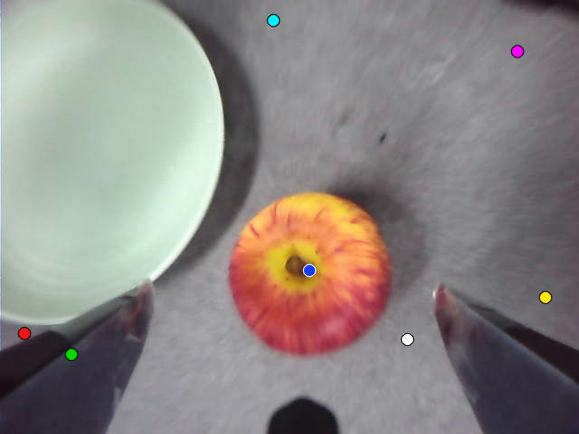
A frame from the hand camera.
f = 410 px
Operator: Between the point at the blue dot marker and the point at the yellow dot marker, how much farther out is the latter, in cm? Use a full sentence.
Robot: Relative to the point at the blue dot marker, the point at the yellow dot marker is further back by 3.8cm.
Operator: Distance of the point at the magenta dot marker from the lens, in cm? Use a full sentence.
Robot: By my estimate, the point at the magenta dot marker is 22.3cm from the camera.
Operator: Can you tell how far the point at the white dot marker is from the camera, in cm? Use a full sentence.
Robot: Measured from the camera, the point at the white dot marker is 21.0cm away.
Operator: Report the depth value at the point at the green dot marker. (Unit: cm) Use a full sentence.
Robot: Along the camera's viewing axis, the point at the green dot marker is 8.9cm out.
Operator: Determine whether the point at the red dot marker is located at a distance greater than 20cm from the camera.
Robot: yep
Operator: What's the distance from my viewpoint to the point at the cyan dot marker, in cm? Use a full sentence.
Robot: Looking through the camera, the point at the cyan dot marker is about 25.5cm away.
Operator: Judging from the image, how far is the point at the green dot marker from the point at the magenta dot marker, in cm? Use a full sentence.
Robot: The point at the green dot marker and the point at the magenta dot marker are 24.7cm apart.
